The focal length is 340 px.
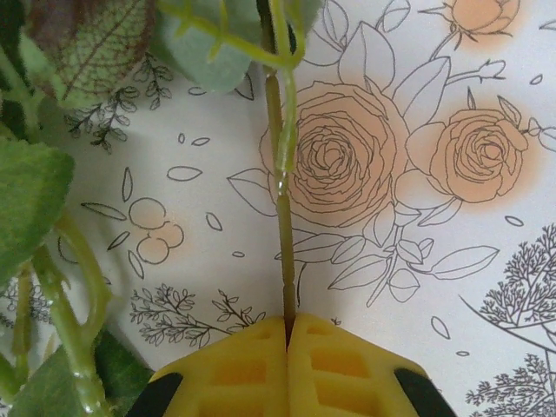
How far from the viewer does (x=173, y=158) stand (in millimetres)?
87

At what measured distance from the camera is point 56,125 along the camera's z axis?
8.4cm

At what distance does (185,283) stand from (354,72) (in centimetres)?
7.1

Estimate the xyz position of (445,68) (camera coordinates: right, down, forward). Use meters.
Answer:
(0.043, -0.037, 0.088)

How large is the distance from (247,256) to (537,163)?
0.08 m

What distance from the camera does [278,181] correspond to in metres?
0.09

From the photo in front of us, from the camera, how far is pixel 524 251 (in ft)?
0.32

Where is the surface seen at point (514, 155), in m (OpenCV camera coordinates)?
(0.064, -0.015, 0.092)

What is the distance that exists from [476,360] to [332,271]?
0.05 meters

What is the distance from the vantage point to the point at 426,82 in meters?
0.09

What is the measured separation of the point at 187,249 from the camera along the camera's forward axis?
90mm

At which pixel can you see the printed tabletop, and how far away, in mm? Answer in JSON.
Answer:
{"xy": [486, 365], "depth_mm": 100}

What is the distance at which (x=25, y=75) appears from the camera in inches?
3.16

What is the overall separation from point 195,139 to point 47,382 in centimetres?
7.1

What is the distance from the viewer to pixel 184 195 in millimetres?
88
